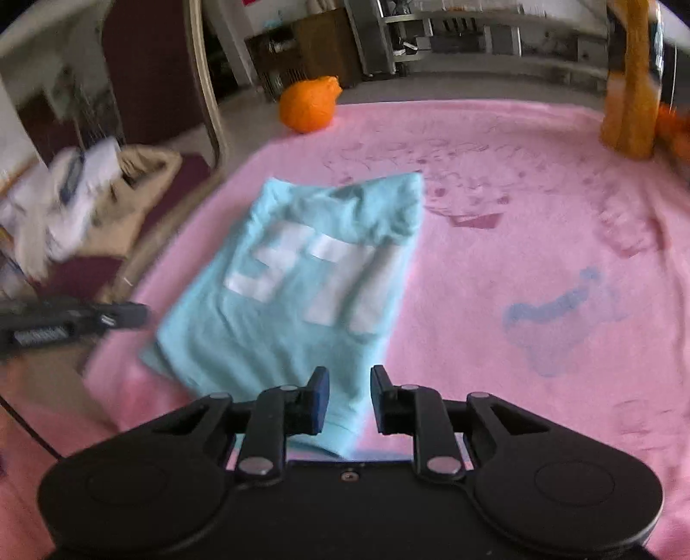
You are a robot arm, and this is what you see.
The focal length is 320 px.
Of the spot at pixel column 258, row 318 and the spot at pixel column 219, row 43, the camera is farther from the spot at pixel column 219, row 43.
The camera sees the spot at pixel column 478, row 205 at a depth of 27.6 centimeters.
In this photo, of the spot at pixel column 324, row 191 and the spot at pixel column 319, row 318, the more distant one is the spot at pixel column 324, row 191.
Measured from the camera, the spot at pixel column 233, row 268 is 28.3 centimeters away.
